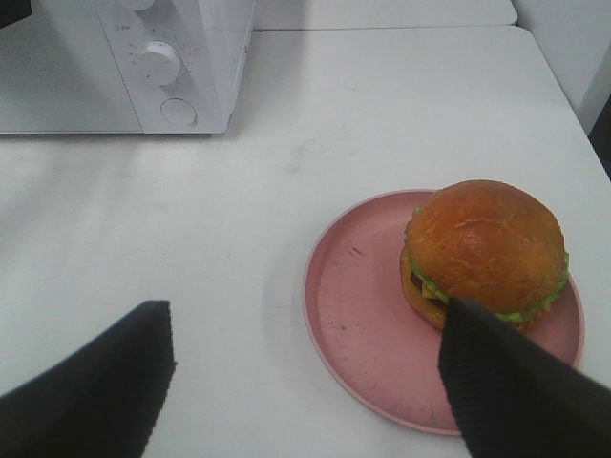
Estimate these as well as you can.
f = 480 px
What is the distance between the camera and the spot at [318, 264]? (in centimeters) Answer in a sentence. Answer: The spot at [318, 264] is at a depth of 40.0 cm.
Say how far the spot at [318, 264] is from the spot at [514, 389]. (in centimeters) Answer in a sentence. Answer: The spot at [318, 264] and the spot at [514, 389] are 31.6 cm apart.
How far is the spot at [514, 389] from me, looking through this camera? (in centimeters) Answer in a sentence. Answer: The spot at [514, 389] lies at roughly 8.6 cm from the camera.
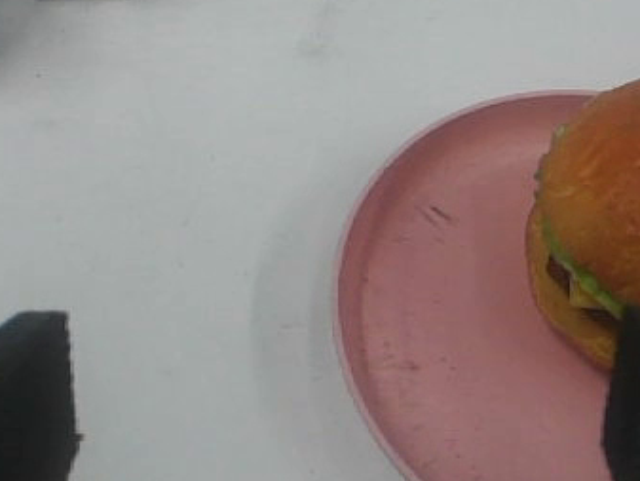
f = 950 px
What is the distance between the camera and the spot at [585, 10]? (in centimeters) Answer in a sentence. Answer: The spot at [585, 10] is at a depth of 50.3 cm.
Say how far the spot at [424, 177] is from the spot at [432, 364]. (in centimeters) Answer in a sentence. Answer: The spot at [424, 177] and the spot at [432, 364] are 8.5 cm apart.
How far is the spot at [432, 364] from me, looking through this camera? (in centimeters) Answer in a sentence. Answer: The spot at [432, 364] lies at roughly 38.2 cm from the camera.
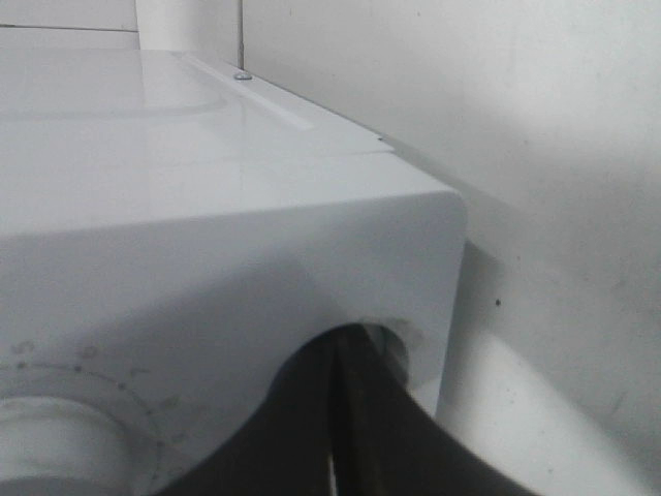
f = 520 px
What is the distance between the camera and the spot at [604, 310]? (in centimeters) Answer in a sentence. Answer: The spot at [604, 310] is at a depth of 10.6 cm.
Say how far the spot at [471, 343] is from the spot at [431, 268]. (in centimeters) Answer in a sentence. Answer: The spot at [471, 343] and the spot at [431, 268] are 4.6 cm apart.
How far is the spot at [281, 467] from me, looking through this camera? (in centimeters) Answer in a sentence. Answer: The spot at [281, 467] lies at roughly 6.5 cm from the camera.
